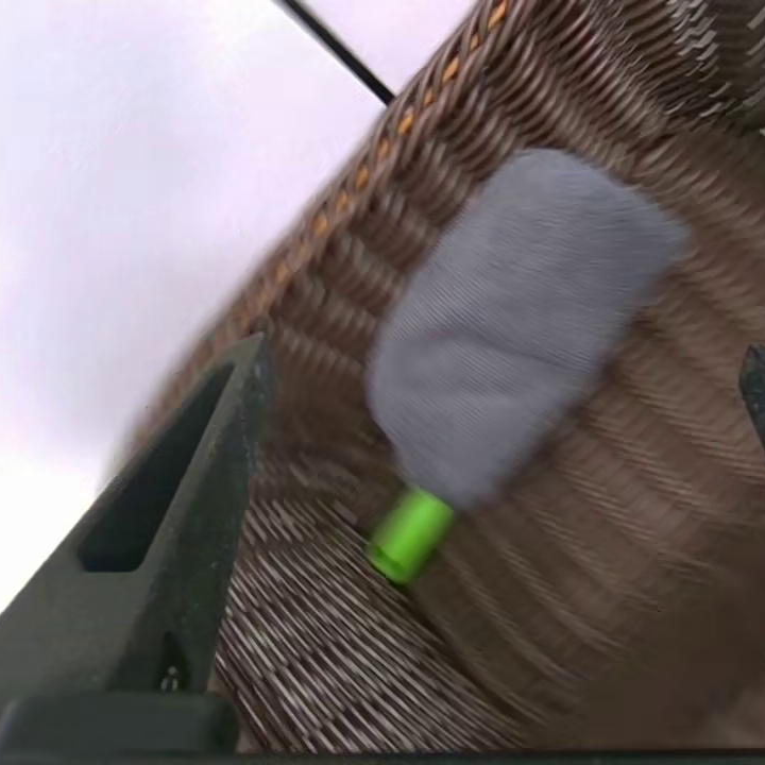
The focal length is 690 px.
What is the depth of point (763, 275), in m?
0.254
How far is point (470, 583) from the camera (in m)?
0.279
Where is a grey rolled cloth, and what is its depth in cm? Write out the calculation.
Position in the image: (519, 319)
Opposite edges: (422, 262), (594, 387)
Span in the image = sqrt((594 - 422)^2 + (387 - 262)^2) = 213 px
Real span: about 8.4 cm
Distance from the camera = focal length * real span / span in the image = 690 * 8.4 / 213 = 27.2 cm
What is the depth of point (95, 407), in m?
0.358
